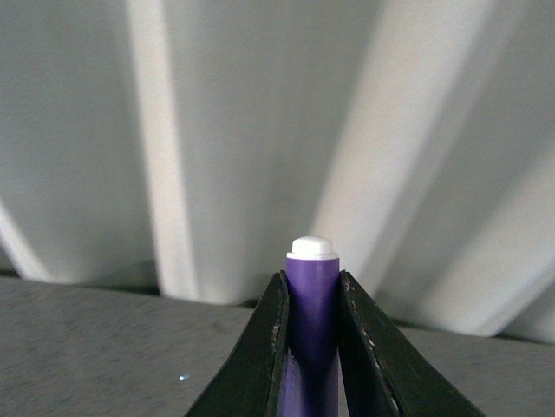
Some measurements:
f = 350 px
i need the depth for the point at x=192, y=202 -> 26.5 cm.
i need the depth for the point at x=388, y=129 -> 21.5 cm.
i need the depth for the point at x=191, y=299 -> 35.9 cm.
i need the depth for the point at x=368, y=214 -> 26.3 cm.
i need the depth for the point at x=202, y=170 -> 24.9 cm.
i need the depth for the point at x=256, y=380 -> 6.1 cm.
